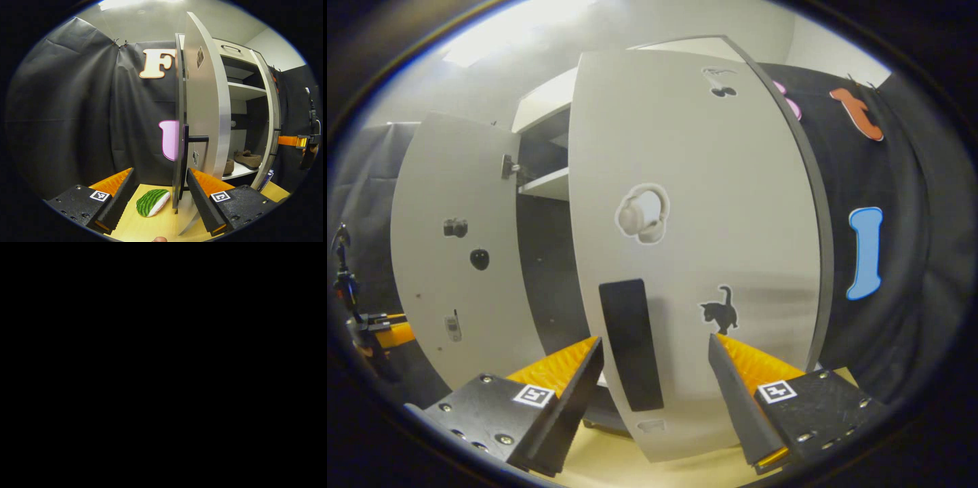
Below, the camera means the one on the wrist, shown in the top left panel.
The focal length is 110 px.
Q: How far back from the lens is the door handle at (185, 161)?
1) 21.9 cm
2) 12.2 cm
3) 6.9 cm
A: 2)
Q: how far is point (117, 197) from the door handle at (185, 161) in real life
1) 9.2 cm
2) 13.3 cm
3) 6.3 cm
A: 1)
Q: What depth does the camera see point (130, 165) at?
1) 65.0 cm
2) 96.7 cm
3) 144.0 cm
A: 1)
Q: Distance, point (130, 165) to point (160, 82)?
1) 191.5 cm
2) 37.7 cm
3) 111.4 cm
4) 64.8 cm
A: 4)
